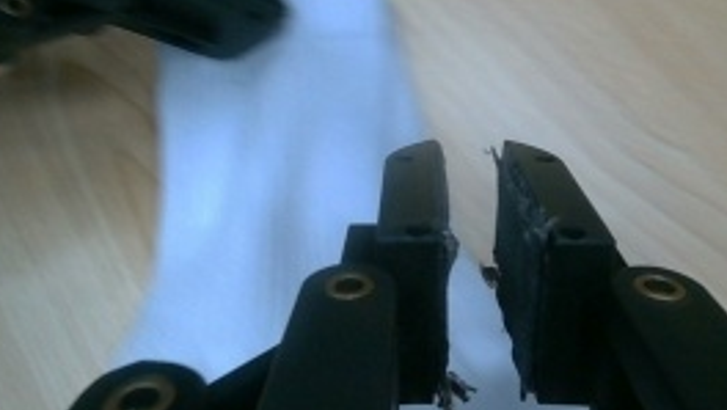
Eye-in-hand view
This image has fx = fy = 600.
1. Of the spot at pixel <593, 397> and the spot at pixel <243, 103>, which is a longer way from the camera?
Probably the spot at pixel <243, 103>.
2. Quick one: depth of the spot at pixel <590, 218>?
Close to 78 millimetres.
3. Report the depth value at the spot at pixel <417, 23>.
190 millimetres from the camera.
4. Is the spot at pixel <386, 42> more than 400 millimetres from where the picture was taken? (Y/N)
N
